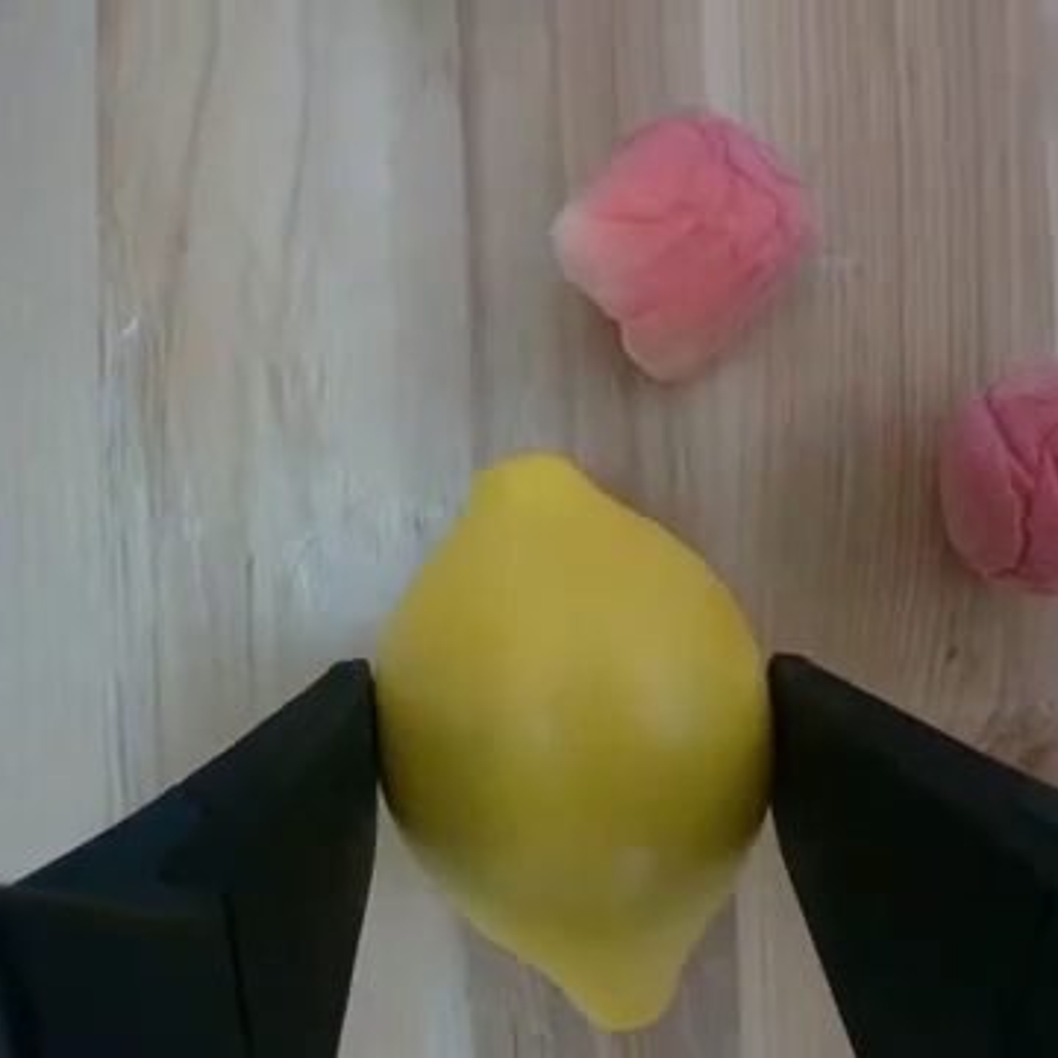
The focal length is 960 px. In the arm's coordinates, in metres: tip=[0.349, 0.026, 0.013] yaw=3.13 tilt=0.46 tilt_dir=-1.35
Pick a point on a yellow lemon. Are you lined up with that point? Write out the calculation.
Yellow lemon: pixel (577, 721)
Going straight down, the gripper lands at: (567, 705)
Gap right in the picture ≈ 0.002 m
Gap up in the picture ≈ 0.000 m
Picture right, in the arm's axes = (cos(yaw), sin(yaw)) = (cos(3.13), sin(3.13)) = (-1.000, 0.012)
Picture up, in the arm's axes = (-sin(yaw), cos(yaw)) = (-0.012, -1.000)
Move = gap right · picture right + gap up · picture up = 0.002 · (-1.000, 0.012) + 0.000 · (-0.012, -1.000) = (-0.002, 0.000) m
New position = tip + move = (0.349, 0.026) + (-0.002, 0.000) = (0.347, 0.026) m
Distance to move = √((-0.002)² + 0.000²) = 0.002 m
Lined up (within 0.02 m)? 0.002 < 0.02, so yes
